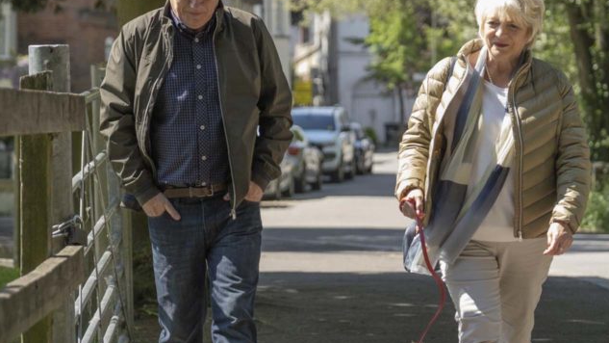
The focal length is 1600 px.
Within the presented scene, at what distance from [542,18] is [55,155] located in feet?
6.04

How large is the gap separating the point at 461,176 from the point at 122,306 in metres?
2.73

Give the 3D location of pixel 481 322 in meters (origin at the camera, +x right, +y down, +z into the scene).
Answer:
(0.65, 0.56, 5.90)

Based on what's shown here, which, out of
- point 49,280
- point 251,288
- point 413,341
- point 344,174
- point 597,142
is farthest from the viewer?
point 344,174

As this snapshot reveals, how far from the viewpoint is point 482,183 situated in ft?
19.5

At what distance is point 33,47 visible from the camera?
6.21 m

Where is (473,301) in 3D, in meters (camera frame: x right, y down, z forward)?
(0.63, 0.48, 5.95)

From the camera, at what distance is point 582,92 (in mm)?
27187

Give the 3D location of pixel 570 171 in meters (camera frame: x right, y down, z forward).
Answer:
(0.99, 0.00, 5.91)

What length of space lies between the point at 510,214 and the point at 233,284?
3.50 ft

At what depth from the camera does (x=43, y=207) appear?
5.20 meters

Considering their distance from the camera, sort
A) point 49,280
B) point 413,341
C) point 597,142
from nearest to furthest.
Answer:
point 49,280 → point 413,341 → point 597,142

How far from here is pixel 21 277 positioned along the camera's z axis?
485cm

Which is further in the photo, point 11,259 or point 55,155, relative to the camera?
point 11,259

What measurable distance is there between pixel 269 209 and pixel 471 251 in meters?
24.2

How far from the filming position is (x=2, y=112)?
4215 millimetres

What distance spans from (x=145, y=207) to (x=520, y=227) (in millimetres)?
1379

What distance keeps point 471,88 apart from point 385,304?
19.5 feet

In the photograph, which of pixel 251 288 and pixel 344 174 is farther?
pixel 344 174

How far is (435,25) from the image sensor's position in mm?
74996

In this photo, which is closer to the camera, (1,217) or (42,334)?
(42,334)

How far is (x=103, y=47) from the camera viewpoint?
163 ft

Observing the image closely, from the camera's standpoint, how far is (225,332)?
5.84 meters
